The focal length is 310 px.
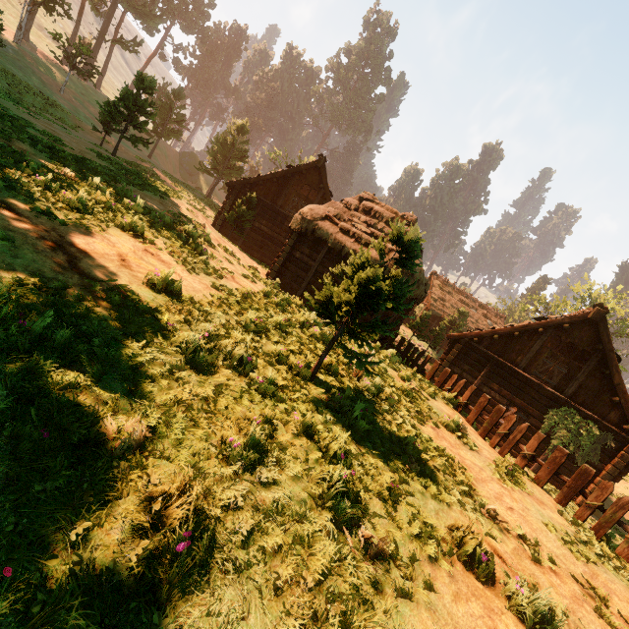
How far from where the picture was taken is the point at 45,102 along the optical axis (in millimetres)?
25953

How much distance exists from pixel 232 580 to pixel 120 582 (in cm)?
78

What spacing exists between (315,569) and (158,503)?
152 centimetres

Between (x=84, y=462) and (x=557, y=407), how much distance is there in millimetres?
18057

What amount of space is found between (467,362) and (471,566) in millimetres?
14020

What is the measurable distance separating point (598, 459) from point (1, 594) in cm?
1895

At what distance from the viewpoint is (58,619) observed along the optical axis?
1.62 meters

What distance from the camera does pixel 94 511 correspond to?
7.44 ft

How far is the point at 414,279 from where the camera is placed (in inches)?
533

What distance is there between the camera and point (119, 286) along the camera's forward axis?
5.31 m

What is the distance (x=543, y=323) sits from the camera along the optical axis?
1502 cm

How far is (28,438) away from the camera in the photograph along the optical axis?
95.3 inches

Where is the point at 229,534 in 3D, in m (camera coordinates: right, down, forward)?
(-0.71, 1.83, 2.62)

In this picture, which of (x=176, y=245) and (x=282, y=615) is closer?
(x=282, y=615)

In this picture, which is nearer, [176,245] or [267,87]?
[176,245]

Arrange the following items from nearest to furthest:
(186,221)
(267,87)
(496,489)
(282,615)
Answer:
(282,615) → (496,489) → (186,221) → (267,87)

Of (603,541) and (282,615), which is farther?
(603,541)

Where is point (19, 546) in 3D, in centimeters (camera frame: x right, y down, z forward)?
(-177, 139, 188)

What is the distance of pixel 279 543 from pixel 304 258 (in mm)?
13812

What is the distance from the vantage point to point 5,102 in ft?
48.1

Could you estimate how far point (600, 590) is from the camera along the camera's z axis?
501 cm

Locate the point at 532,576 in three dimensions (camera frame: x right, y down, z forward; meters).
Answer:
(3.16, 3.80, 4.57)

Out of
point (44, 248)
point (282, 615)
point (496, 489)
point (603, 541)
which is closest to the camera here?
point (282, 615)
